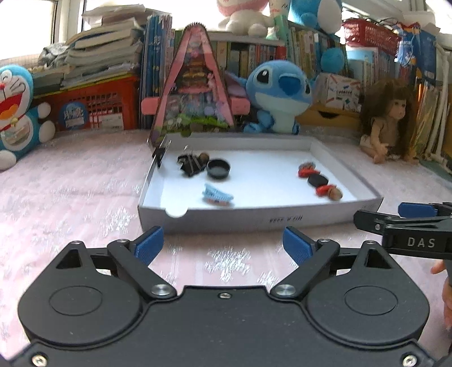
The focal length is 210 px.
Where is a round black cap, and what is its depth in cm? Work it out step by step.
Pixel: (218, 168)
Opposite edges: (206, 167), (229, 171)
Span in the image = sqrt((229 - 206)^2 + (171 - 167)^2) = 23 px
Real span: about 3.4 cm
Distance = focal length * real span / span in the image = 210 * 3.4 / 23 = 31.0 cm
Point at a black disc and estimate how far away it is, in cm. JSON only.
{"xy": [318, 180], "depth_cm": 30.2}
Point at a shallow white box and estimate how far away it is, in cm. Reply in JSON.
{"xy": [254, 219], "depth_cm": 20.3}
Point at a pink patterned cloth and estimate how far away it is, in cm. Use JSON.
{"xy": [70, 181], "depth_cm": 27.1}
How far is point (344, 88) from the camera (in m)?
0.487
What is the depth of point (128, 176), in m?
0.294
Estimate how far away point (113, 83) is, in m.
0.410
